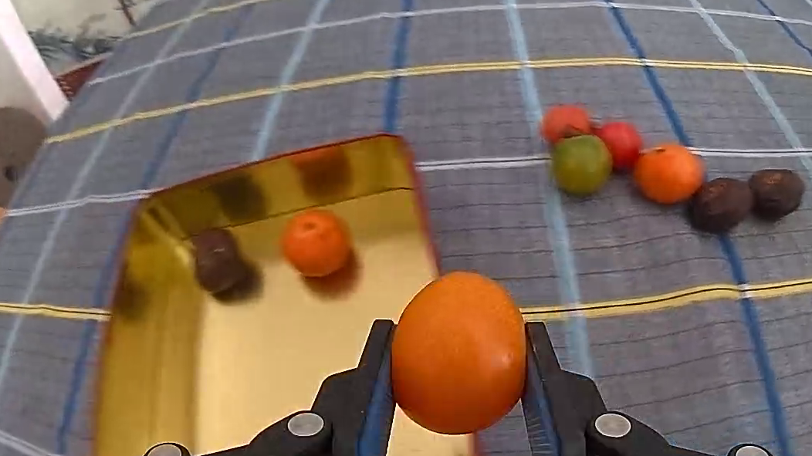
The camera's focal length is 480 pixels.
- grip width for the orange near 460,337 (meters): 0.029
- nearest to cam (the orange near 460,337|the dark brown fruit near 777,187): orange
